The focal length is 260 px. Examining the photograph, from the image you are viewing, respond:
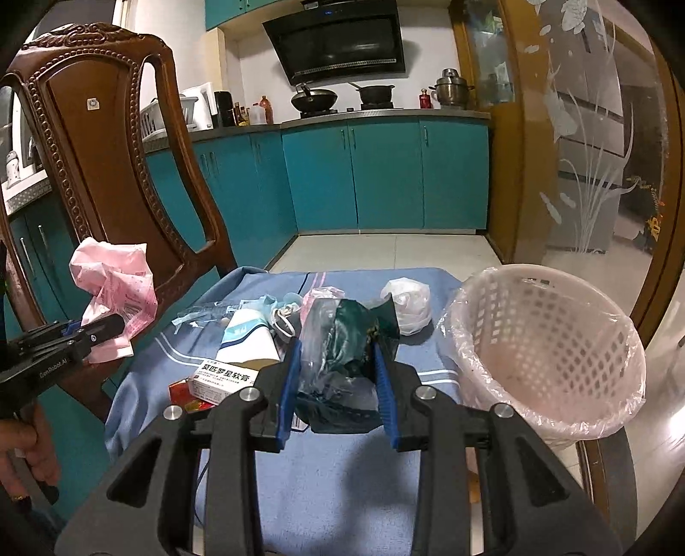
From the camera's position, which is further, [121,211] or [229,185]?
[229,185]

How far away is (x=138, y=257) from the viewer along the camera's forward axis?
0.194 metres

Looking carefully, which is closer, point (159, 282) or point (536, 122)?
point (159, 282)

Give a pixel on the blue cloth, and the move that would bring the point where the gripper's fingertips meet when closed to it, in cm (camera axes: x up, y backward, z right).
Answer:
(343, 479), offset (-13.6, -4.8, 0.2)

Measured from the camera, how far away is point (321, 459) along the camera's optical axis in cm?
19.7

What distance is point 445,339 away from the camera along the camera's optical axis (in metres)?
0.258

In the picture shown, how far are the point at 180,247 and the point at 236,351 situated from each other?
214mm

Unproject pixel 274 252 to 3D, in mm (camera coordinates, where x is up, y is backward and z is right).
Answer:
(143, -1499, -379)

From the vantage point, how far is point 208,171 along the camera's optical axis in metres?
0.895

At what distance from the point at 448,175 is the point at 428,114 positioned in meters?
0.387

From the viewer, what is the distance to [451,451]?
5.0 centimetres

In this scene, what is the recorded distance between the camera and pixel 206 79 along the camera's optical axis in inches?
52.52

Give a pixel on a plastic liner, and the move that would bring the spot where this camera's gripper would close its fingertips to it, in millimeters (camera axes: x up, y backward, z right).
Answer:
(552,342), offset (-69, -185, 344)

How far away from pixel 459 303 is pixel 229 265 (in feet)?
1.385

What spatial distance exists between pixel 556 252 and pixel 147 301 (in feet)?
3.530

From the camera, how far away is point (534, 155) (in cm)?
76.9

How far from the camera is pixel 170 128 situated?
35.5 centimetres

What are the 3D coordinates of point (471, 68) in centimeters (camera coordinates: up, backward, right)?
(153.1, -128.7, 96.6)

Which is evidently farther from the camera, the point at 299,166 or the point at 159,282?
the point at 299,166
